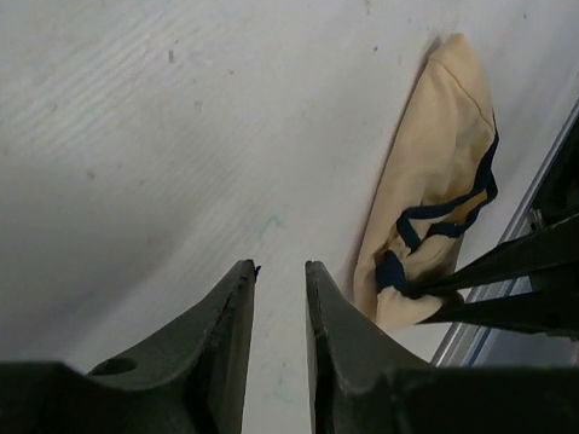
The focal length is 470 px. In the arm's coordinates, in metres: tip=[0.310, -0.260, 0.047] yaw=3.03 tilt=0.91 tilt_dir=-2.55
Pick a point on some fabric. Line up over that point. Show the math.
Fabric: pixel (438, 181)
Where the gripper would land: (209, 231)
Gap right in the image ≈ 0.142 m
Gap up in the image ≈ -0.007 m, ignoring height (the point only appears above the landing spot because of the viewpoint)
Image right, in the arm's axes = (cos(yaw), sin(yaw)) = (cos(3.03), sin(3.03)) = (-0.994, 0.111)
Image up, in the arm's axes = (-sin(yaw), cos(yaw)) = (-0.111, -0.994)
Move = gap right * image right + gap up * image up = 0.142 * (-0.994, 0.111) + (-0.007) * (-0.111, -0.994) = (-0.140, 0.023) m
New position = tip + move = (0.310, -0.260) + (-0.140, 0.023) = (0.170, -0.237) m
Distance to move = sqrt((-0.140)^2 + 0.023^2) = 0.142 m
Already lined up (within 0.02 m)? 0.142 >= 0.02, so no
